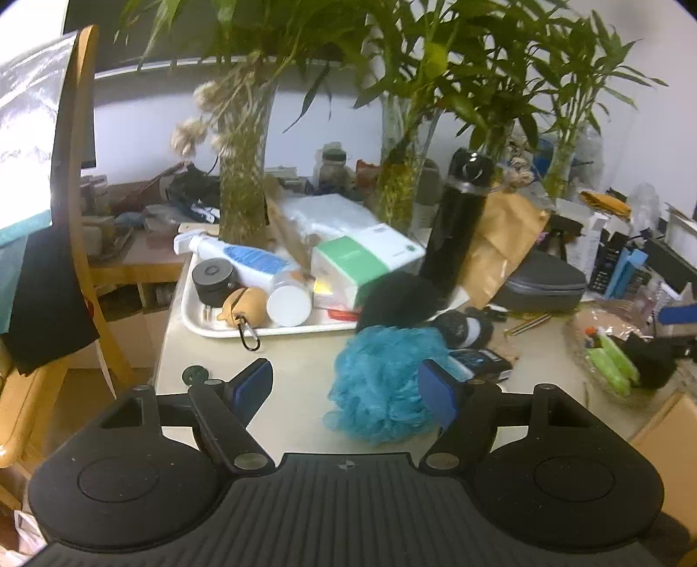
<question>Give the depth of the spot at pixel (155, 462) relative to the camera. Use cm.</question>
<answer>The camera is separated from the spot at pixel (155, 462) by 5.2 cm.</answer>
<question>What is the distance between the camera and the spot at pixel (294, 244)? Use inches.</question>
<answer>In this image, the depth of the spot at pixel (294, 244) is roughly 18.3 in.</answer>
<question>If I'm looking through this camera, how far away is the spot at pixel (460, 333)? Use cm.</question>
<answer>The spot at pixel (460, 333) has a depth from the camera of 38.0 cm.</answer>
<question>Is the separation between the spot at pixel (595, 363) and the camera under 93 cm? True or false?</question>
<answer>true</answer>
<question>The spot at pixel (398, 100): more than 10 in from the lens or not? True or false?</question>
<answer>true</answer>
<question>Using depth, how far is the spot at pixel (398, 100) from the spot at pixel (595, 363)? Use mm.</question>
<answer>The vector from the spot at pixel (398, 100) to the spot at pixel (595, 363) has a length of 516 mm.</answer>
